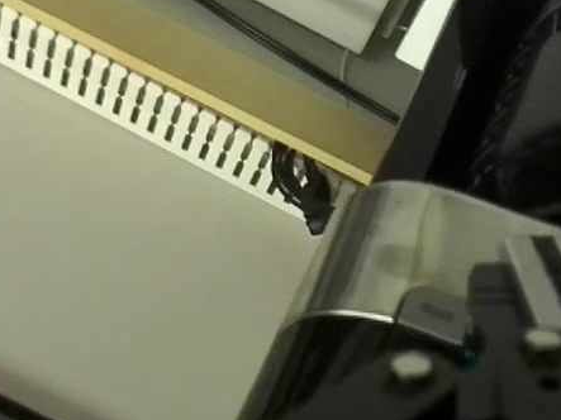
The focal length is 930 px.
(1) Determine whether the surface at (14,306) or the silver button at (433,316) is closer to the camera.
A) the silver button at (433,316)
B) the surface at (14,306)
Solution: A
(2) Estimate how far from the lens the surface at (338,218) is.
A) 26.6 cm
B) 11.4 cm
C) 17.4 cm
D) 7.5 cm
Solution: A
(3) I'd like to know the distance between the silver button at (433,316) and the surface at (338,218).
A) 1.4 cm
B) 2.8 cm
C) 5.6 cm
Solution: C
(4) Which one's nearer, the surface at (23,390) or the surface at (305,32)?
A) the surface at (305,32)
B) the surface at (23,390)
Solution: B
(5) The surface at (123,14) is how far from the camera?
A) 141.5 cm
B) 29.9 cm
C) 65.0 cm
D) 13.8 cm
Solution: C
